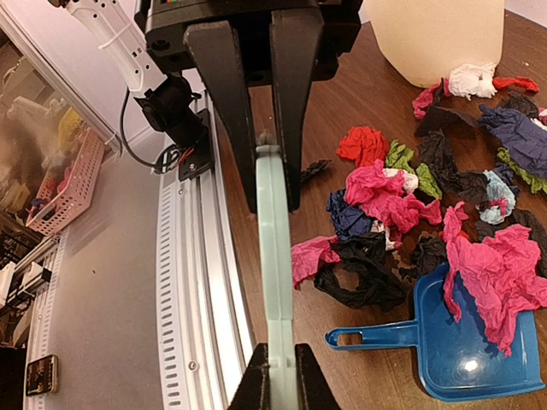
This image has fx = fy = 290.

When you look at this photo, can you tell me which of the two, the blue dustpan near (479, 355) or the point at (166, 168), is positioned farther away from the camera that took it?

the point at (166, 168)

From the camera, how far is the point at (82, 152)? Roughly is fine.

63 centimetres

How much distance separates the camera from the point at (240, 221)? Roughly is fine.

37 centimetres

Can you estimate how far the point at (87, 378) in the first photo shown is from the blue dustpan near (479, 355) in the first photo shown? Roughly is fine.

49 centimetres

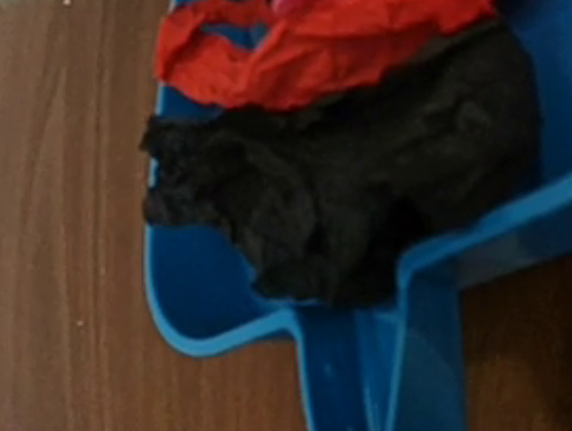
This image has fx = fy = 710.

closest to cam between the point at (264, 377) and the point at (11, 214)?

the point at (264, 377)

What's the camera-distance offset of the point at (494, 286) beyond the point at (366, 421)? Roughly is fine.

5 centimetres

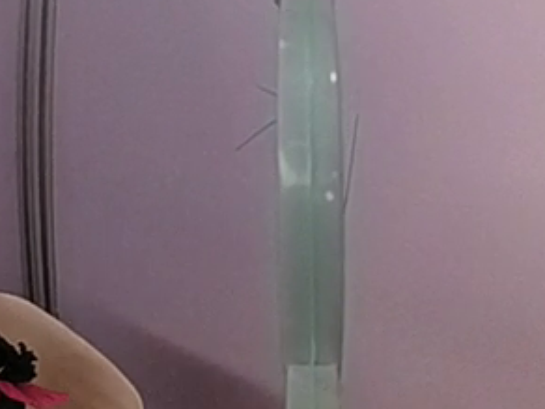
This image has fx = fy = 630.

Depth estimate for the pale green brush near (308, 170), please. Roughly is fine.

9 centimetres

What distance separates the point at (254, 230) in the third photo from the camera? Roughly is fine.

58 centimetres

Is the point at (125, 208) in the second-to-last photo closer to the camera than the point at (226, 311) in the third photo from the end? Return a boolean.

true

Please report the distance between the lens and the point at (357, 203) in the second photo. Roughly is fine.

8 centimetres

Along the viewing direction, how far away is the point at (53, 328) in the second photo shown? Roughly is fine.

24 centimetres

